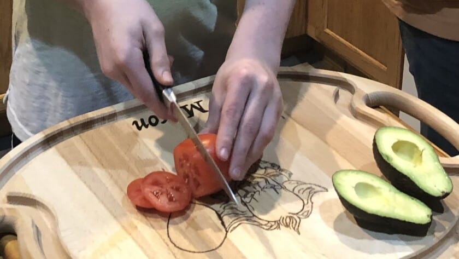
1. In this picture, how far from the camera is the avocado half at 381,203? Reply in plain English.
It's 92.2 cm away.
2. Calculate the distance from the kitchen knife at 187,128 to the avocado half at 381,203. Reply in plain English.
About 21.3 cm.
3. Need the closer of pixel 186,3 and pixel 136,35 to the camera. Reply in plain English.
That's pixel 136,35.
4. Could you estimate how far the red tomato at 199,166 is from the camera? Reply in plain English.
Close to 95.9 cm.
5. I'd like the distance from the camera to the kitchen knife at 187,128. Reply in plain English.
The kitchen knife at 187,128 sits about 97.2 cm away.
